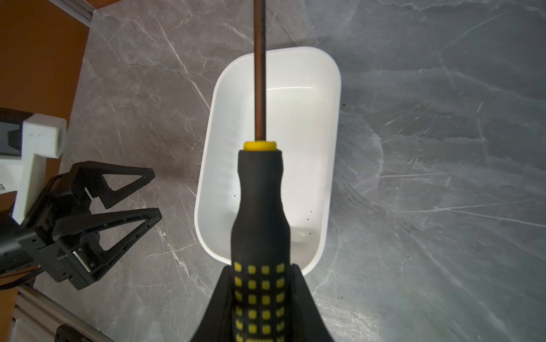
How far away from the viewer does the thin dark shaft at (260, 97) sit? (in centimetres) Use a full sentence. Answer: The camera sees the thin dark shaft at (260, 97) at a depth of 8.6 cm.
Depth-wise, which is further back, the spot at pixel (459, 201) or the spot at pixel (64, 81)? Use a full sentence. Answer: Comparing the spot at pixel (64, 81) and the spot at pixel (459, 201), the more distant object is the spot at pixel (64, 81).
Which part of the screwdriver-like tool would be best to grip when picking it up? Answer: Grip it by the thick, dark handle rather than the thin shaft.
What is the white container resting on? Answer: It is resting on a grey, marble-patterned surface.
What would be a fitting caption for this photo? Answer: A gripper holds a black and yellow screwdriver-like tool above a white tray on a grey marbled surface.
